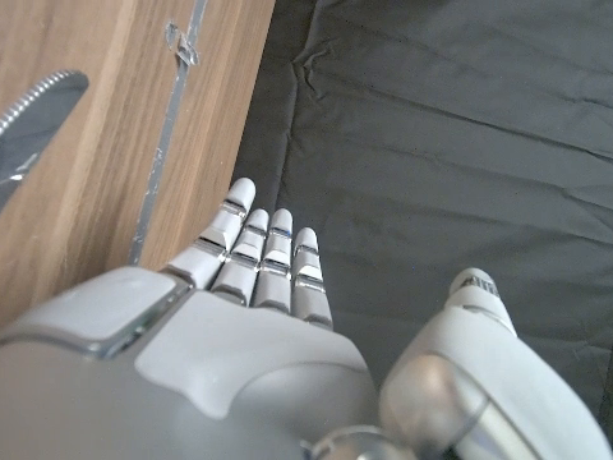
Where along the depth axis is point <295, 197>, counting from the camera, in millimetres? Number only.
518
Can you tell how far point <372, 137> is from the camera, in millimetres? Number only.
539
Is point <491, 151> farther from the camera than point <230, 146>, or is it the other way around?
point <491, 151>
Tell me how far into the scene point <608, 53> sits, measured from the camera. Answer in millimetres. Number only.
598
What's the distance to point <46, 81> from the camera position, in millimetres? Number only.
122
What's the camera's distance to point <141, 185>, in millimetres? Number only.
217
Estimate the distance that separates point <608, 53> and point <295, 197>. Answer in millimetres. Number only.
718
